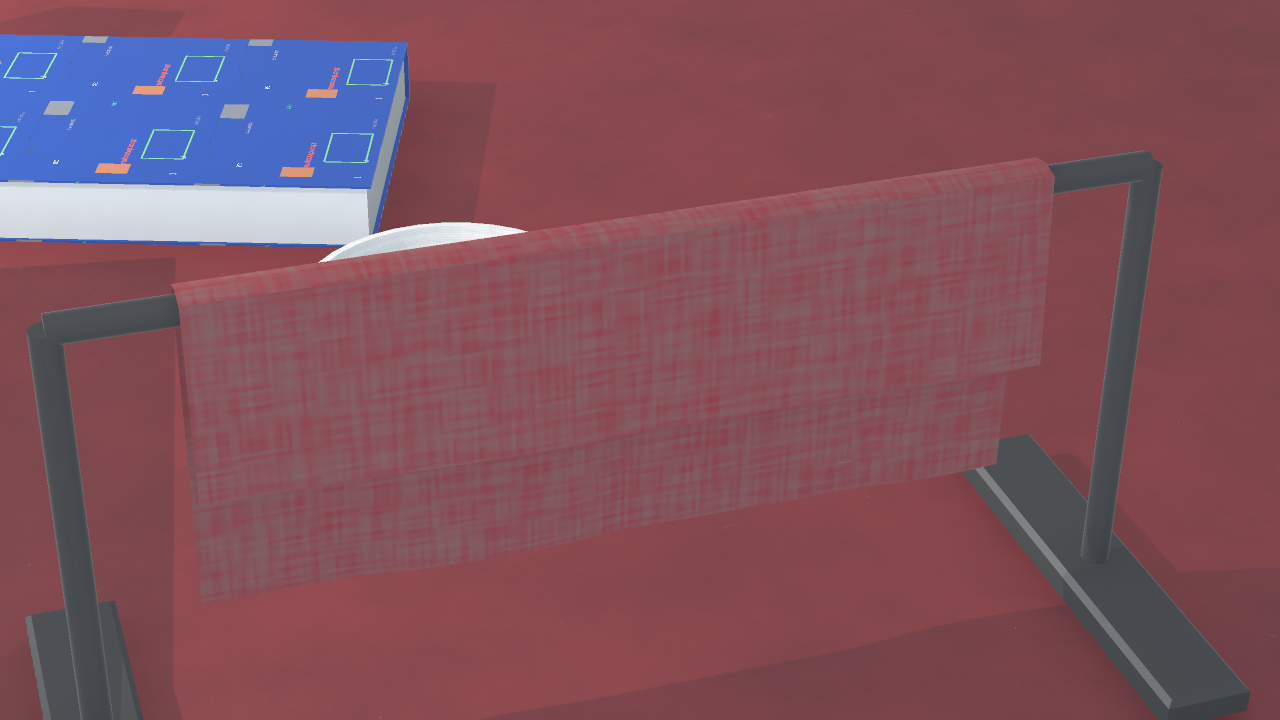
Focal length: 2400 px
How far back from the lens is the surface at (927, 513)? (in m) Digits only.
0.88

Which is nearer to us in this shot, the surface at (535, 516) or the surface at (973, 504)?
surface at (535, 516)

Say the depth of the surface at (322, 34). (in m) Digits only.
1.25

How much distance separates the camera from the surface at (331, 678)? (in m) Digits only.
0.80

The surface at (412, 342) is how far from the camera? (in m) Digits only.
0.70

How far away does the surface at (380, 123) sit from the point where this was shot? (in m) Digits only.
1.09

